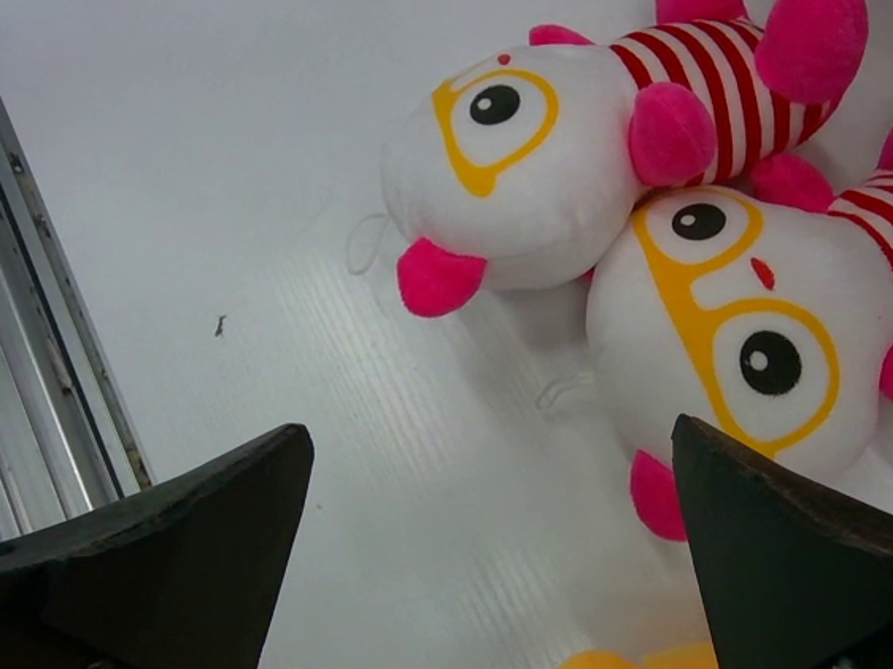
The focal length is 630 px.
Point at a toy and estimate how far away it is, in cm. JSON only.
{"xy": [760, 318], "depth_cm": 21.2}
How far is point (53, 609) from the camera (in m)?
0.066
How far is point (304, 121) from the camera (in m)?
0.356
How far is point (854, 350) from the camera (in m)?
0.213
